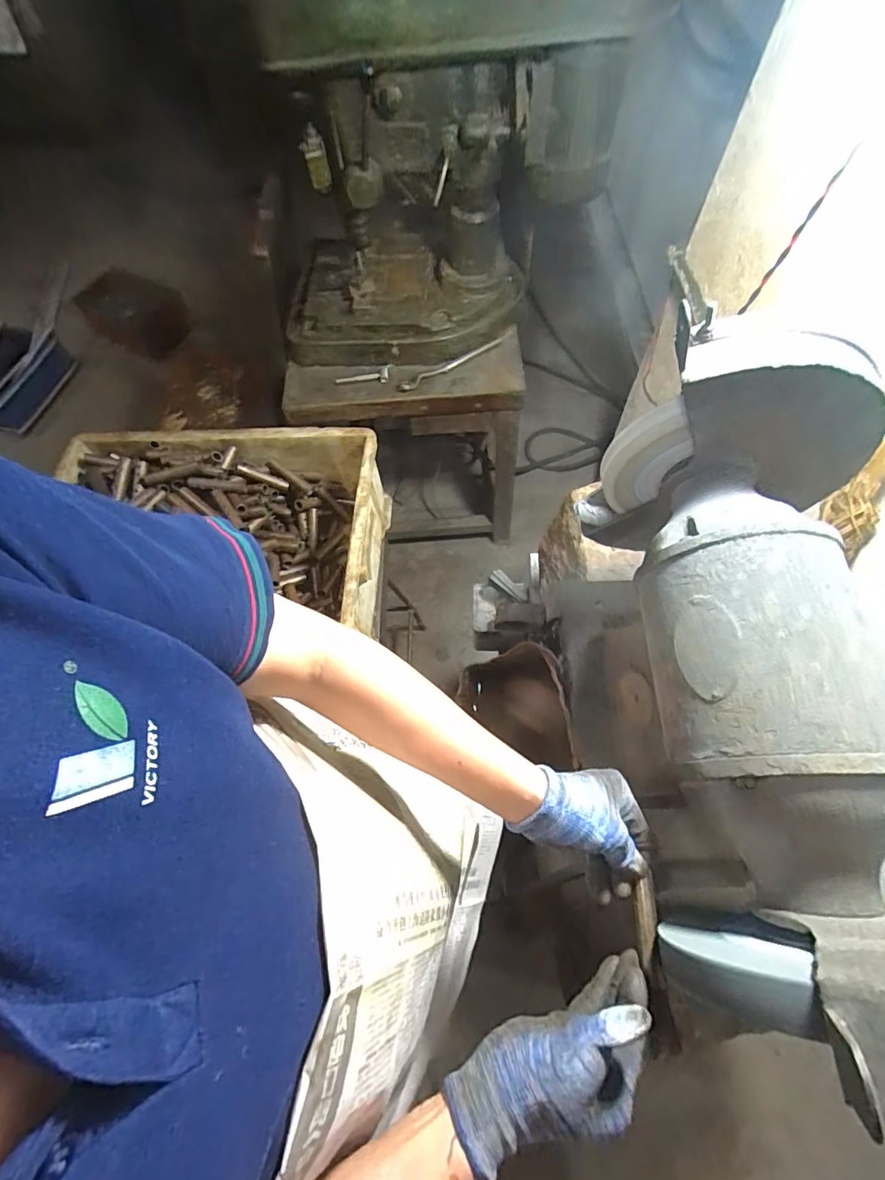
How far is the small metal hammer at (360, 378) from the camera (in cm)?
104.1
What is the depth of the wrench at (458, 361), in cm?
103.8
